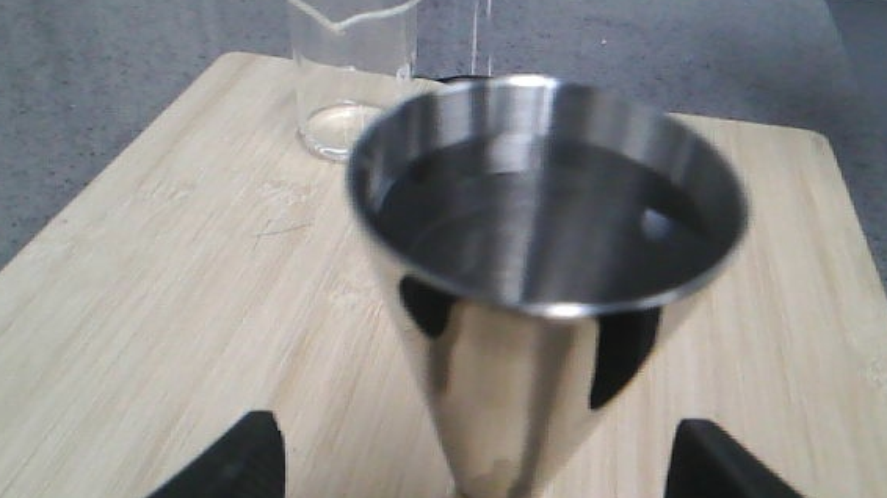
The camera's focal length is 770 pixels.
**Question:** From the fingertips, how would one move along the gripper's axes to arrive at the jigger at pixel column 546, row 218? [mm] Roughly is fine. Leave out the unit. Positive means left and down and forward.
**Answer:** (-10, -37, +9)

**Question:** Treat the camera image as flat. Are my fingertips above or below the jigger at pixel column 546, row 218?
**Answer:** below

